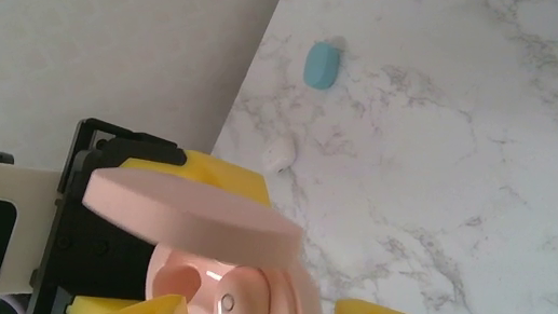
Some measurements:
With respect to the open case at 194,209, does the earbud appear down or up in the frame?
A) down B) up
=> A) down
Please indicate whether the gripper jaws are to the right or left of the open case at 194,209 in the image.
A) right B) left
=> A) right
